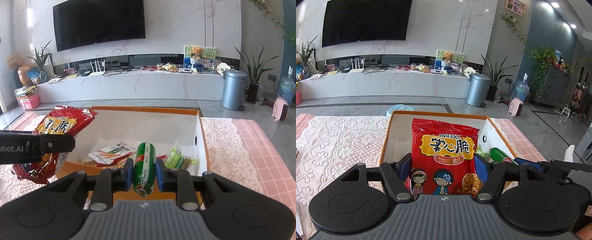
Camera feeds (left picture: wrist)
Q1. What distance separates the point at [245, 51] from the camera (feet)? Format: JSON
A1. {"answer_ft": 5.1}

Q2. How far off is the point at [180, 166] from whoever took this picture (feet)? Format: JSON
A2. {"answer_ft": 1.0}

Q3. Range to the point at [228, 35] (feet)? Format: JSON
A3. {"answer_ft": 4.9}

